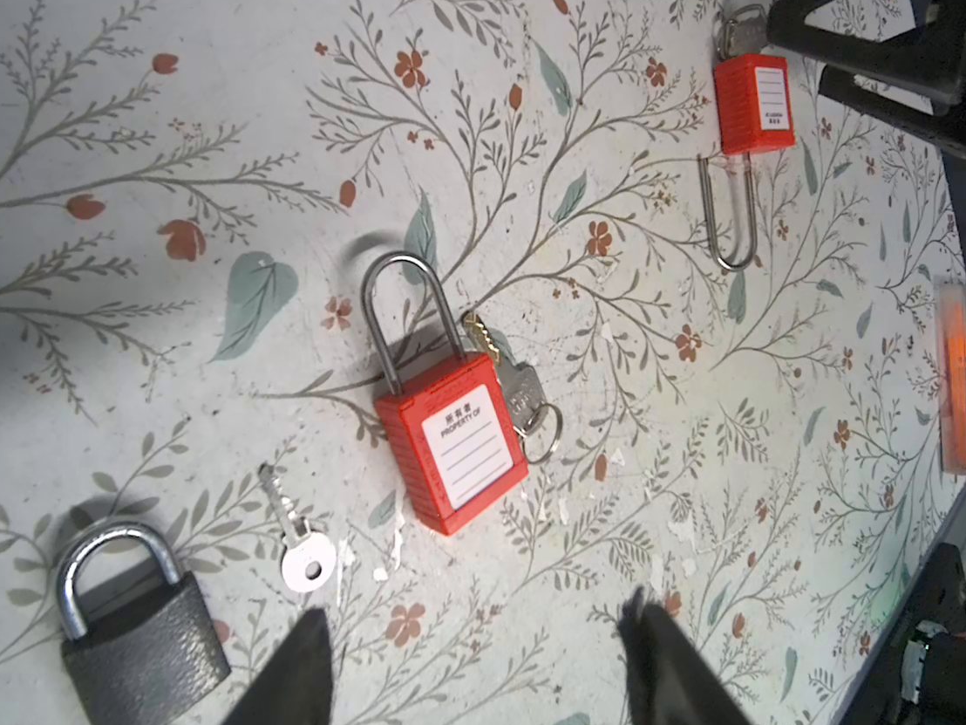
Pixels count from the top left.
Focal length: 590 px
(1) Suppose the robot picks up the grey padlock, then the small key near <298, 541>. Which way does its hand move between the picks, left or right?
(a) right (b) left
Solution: a
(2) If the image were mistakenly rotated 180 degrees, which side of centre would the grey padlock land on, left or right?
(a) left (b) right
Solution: b
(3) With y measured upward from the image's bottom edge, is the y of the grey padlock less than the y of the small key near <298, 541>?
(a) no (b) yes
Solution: b
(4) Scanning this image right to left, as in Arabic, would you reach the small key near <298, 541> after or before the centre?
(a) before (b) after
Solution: b
